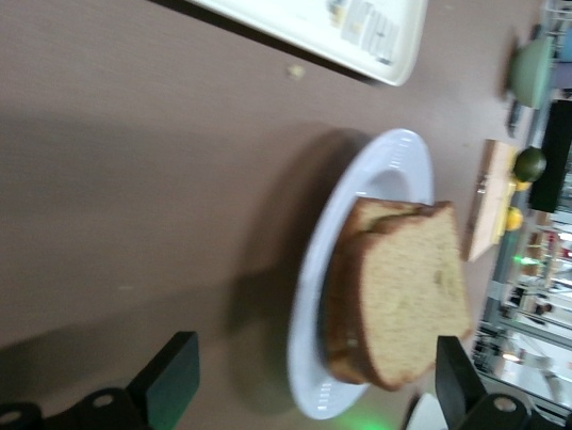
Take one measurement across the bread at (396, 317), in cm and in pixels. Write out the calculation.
Actual span ~ 12.7 cm
Edge pixels: (396, 203), (396, 387)
Span in pixels = 387 - 203 = 184 px
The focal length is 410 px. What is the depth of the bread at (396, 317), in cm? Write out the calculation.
Distance = focal length * actual span / span in pixels = 410 * 12.7 / 184 = 28.3 cm
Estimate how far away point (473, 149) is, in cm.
66.2
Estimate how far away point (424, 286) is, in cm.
29.8
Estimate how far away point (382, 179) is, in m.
0.32
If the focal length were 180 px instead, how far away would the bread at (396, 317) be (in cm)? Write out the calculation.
Distance = focal length * actual span / span in pixels = 180 * 12.7 / 184 = 12.4 cm
